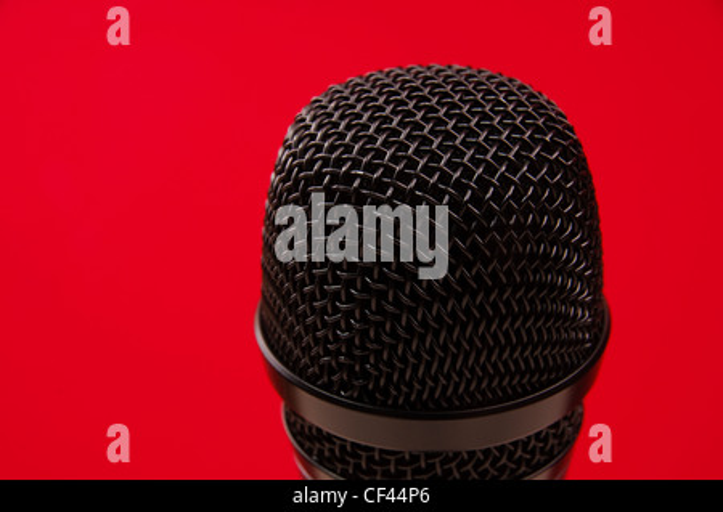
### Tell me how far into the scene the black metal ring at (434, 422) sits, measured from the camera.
14.0 cm

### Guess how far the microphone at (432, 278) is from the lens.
13.3 cm

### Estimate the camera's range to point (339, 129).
14.0 cm

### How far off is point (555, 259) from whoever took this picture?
13.9 cm

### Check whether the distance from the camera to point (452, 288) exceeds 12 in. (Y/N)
N

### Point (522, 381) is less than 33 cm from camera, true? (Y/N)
Y

